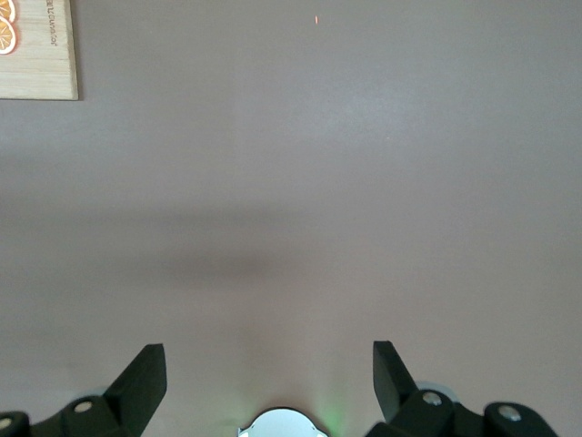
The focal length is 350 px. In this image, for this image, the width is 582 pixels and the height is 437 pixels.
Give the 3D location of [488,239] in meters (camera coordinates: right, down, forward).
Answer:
(0.358, 0.036, 0.640)

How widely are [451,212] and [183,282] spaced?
0.52 meters

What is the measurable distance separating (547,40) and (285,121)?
0.45 m

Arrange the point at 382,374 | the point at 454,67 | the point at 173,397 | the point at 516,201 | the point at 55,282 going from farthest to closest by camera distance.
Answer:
the point at 173,397
the point at 55,282
the point at 516,201
the point at 454,67
the point at 382,374

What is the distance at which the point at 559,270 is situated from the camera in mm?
648

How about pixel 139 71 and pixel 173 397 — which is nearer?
pixel 139 71

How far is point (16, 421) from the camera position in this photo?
97mm

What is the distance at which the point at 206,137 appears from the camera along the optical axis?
0.62 meters

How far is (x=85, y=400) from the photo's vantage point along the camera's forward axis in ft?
0.35

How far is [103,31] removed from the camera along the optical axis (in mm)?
588

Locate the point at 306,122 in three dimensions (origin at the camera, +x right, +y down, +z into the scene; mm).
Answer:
(24, -168, 608)

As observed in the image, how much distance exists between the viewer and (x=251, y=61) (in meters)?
0.59

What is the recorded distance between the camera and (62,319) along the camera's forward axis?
27.38 inches

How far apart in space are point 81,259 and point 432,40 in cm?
74.2

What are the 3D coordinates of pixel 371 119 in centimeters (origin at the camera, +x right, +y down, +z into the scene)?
(13.4, -17.2, 60.4)

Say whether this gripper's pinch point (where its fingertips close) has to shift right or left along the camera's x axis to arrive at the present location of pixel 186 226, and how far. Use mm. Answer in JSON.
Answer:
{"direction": "left", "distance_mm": 186}

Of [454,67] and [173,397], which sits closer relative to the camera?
[454,67]

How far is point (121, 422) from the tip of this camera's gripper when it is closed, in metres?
0.07

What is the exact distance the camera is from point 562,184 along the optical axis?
0.62m

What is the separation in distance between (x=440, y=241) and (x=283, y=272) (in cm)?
29.6

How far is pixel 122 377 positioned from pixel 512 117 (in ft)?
2.25

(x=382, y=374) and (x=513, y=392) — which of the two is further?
(x=513, y=392)

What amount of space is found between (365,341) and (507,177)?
40.0cm

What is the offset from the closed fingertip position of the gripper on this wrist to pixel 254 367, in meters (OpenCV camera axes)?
(-0.068, 0.237, 0.542)

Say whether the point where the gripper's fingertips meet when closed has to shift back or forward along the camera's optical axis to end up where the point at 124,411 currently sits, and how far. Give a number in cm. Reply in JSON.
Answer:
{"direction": "back", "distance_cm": 4.9}

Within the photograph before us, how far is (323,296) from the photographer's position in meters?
0.67

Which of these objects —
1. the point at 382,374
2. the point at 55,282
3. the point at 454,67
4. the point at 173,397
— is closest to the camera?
the point at 382,374
